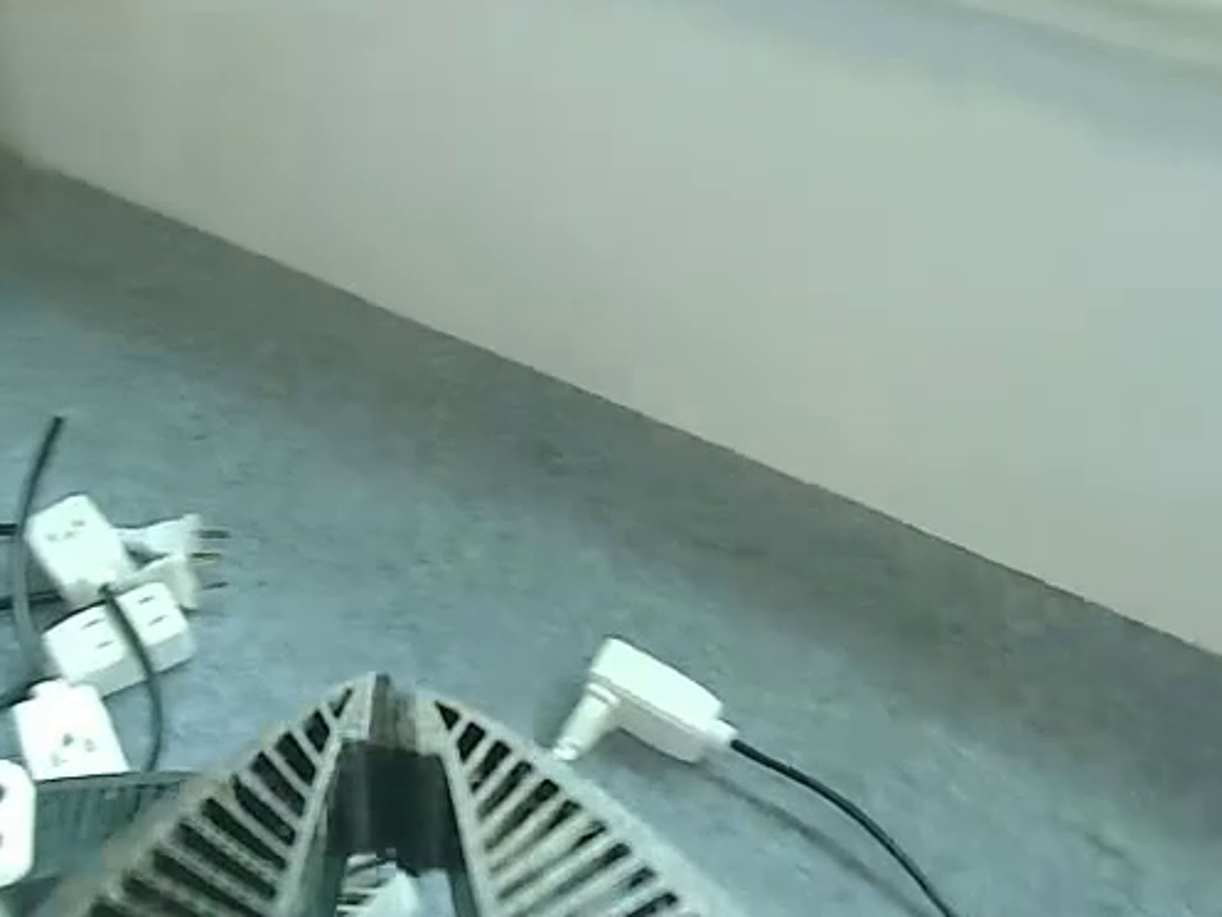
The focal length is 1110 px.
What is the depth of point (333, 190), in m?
0.60
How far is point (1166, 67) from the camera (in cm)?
38.6
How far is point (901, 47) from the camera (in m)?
0.42
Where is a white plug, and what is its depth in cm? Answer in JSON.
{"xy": [638, 694], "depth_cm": 40.3}
